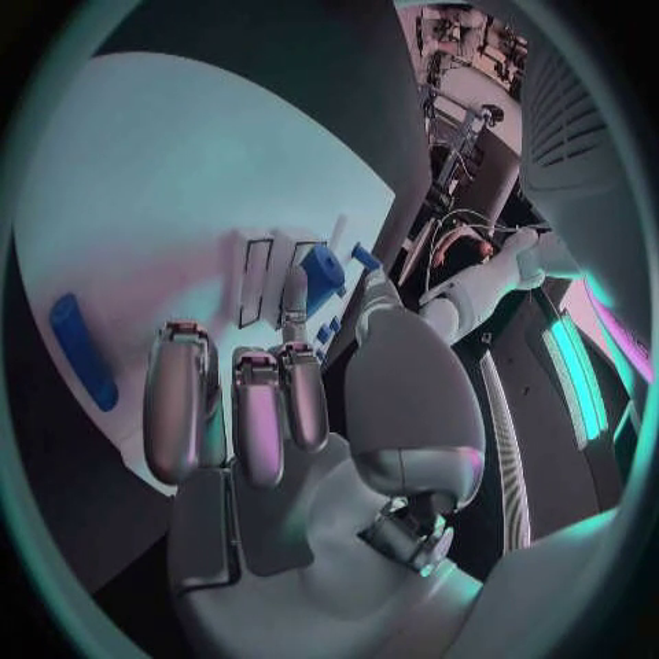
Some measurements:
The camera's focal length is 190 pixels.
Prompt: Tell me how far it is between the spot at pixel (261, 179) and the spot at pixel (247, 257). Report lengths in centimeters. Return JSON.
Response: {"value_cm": 3.8}

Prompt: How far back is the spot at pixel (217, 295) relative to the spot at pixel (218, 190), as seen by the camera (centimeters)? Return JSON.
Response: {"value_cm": 3.4}

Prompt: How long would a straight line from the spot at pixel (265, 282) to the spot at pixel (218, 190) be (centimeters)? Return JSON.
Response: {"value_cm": 6.0}

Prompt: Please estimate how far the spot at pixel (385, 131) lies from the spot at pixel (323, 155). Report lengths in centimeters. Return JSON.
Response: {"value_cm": 10.3}

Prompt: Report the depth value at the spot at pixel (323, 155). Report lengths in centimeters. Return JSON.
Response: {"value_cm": 11.3}

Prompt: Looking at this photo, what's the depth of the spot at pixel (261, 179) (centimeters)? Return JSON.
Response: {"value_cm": 8.9}

